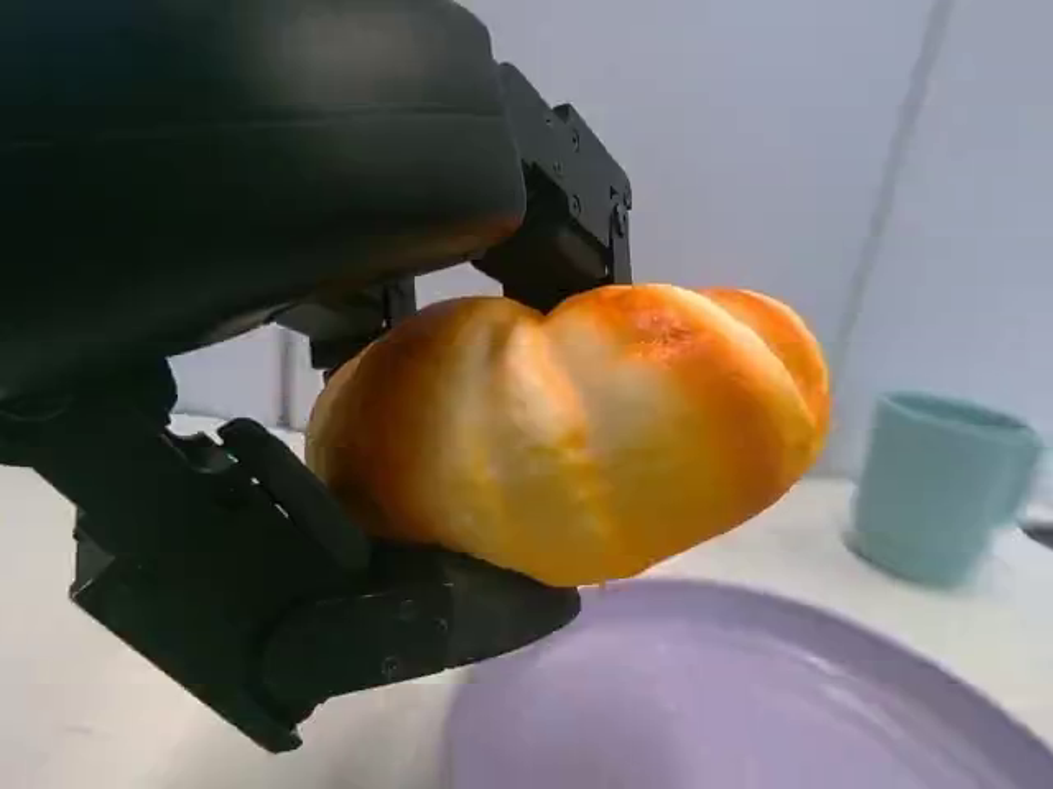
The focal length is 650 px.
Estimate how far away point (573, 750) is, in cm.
21.9
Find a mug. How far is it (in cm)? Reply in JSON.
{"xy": [938, 484], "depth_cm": 34.7}
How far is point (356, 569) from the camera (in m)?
0.091
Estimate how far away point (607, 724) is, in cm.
23.3
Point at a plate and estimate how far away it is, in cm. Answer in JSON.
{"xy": [741, 709], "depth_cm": 24.8}
